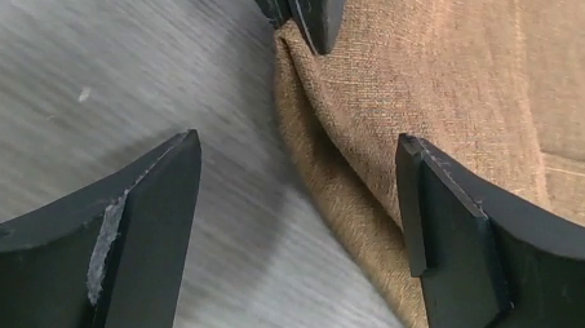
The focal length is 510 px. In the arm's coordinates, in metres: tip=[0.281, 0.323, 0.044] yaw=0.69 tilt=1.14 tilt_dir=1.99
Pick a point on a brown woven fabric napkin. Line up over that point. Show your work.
Brown woven fabric napkin: pixel (497, 40)
Where the gripper would land: (258, 156)
Gap right in the image ≈ 0.120 m
Gap up in the image ≈ 0.059 m
Image right, in the arm's axes = (cos(yaw), sin(yaw)) = (cos(0.69), sin(0.69)) = (0.771, 0.637)
Image up, in the arm's axes = (-sin(yaw), cos(yaw)) = (-0.637, 0.771)
Move = gap right × image right + gap up × image up = 0.120 × (0.771, 0.637) + 0.059 × (-0.637, 0.771) = (0.055, 0.122) m
Target = tip + move = (0.281, 0.323) + (0.055, 0.122) = (0.336, 0.445) m
Distance to move = √(0.055² + 0.122²) = 0.134 m
Lined up to begin with (within 0.02 m)? 0.134 ≥ 0.02, so no
